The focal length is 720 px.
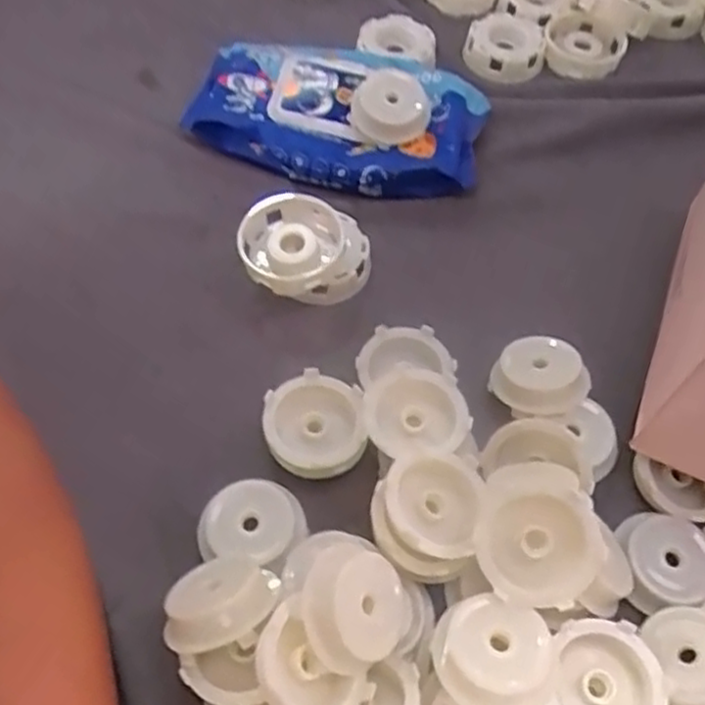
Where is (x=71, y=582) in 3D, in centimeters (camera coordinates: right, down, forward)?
(-12.3, 10.0, 31.5)

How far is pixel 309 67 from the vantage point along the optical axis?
0.512 meters

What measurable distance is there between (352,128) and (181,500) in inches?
10.68

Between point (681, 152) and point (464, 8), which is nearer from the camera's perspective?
point (681, 152)

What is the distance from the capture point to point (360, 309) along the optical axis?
450 mm

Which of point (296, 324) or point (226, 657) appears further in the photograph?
point (296, 324)

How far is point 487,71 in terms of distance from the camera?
0.557 meters

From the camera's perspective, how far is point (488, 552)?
321 millimetres

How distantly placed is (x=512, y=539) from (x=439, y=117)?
0.984 ft

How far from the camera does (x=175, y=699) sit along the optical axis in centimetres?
33.0

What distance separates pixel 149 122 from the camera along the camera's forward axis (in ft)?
1.704

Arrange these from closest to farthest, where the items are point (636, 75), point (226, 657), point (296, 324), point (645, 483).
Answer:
1. point (226, 657)
2. point (645, 483)
3. point (296, 324)
4. point (636, 75)

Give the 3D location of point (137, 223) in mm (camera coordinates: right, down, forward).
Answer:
(-145, -87, 486)

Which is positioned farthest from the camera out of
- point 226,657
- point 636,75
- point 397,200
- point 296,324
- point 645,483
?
point 636,75

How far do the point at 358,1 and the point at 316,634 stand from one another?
494mm

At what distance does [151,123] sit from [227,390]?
22.0cm

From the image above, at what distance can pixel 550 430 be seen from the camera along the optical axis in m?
0.368

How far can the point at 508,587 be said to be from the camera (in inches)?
12.64

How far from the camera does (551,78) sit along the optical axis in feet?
1.850

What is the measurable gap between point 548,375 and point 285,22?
35.5 cm

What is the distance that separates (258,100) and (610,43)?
0.926 feet

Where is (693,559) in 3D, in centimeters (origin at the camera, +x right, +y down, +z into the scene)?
(17.0, 10.3, 35.8)
